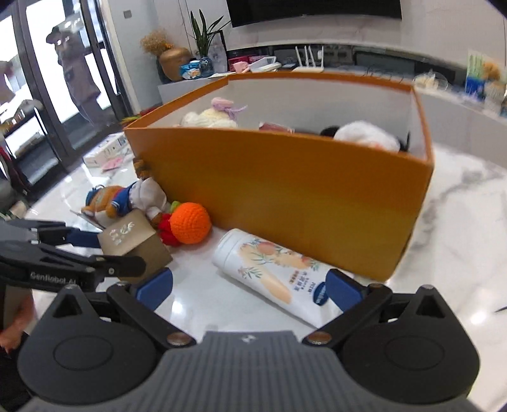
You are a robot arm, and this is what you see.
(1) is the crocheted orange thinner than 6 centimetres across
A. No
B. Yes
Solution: B
